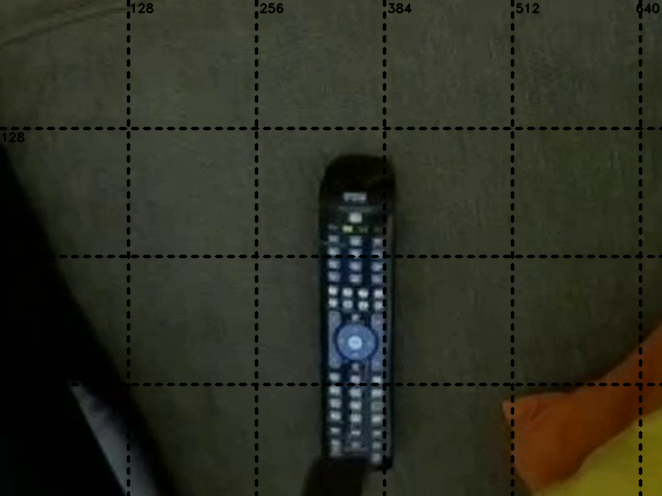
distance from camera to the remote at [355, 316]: 32.3 inches
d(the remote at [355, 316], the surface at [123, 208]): 6.7 inches
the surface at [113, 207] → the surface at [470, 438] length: 11.2 inches
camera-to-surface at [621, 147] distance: 30.3 inches
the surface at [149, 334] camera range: 34.4 inches
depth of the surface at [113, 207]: 33.6 inches
